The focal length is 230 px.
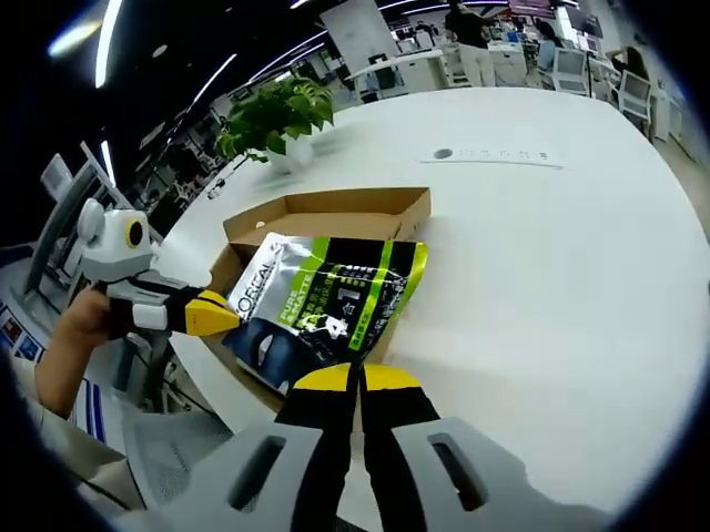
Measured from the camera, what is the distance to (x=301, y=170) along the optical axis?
662mm

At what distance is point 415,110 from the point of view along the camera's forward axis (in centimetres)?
63.7

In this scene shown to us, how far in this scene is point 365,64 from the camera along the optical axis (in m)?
3.522

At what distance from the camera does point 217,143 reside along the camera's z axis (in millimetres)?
548

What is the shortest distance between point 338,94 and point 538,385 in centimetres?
516.2

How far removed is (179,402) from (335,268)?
203.4 cm

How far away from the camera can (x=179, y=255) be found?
2.573 ft

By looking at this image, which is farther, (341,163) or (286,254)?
(341,163)

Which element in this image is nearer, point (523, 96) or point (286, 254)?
point (286, 254)

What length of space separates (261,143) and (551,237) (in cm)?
68.1

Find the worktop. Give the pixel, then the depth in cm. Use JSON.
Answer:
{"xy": [555, 254], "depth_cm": 21.0}

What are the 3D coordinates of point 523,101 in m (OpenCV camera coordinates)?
(0.521, -0.503, 0.456)

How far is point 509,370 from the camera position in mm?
172

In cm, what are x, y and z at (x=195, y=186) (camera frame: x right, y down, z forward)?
(-370.3, -174.0, 427.5)

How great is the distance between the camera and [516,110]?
434 millimetres

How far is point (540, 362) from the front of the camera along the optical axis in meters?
0.159

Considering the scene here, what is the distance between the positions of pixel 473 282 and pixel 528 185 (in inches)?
8.11

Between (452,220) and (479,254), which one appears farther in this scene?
(452,220)
